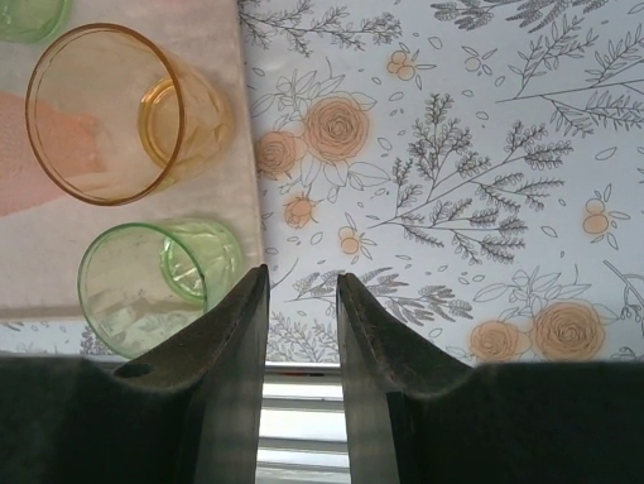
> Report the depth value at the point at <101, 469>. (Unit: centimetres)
4.0cm
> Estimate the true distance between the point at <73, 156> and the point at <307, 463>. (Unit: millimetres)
245mm
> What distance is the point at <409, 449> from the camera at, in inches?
2.2in
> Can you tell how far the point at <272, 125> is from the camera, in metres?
0.304m
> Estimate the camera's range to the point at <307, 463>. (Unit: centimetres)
34.2cm
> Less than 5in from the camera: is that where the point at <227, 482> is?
yes
